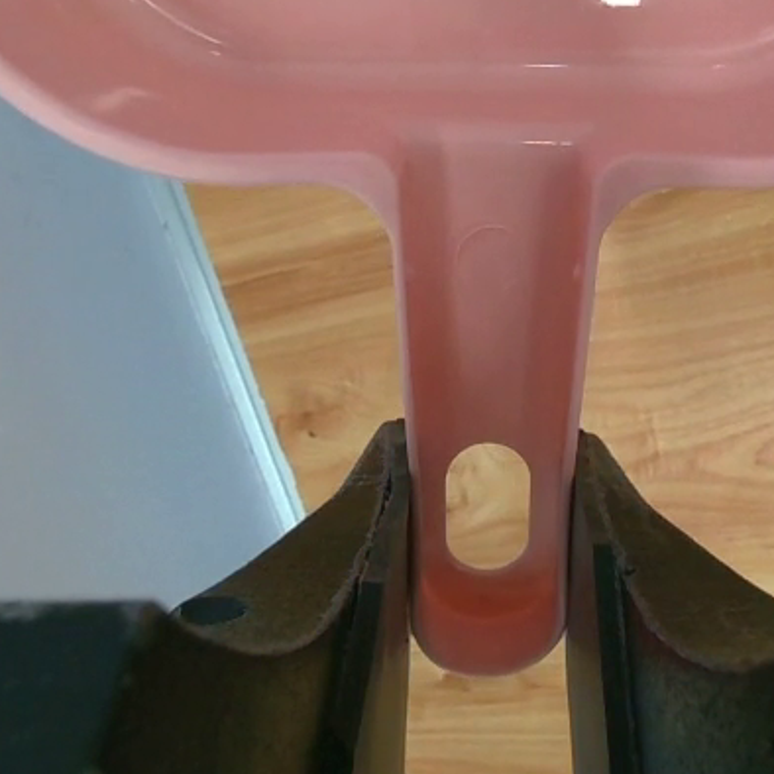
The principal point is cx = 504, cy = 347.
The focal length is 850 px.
[request] If the camera's axes are x right, y down, z forward, what are the coordinates of the pink dustpan relative to the camera, in centimetres?
[reply] (0.0, -4.3, 12.1)
[request] Relative to the camera, where is the handle? Axes are x right, y down, z forward; units are centimetres.
[reply] (-0.2, -1.4, 10.6)
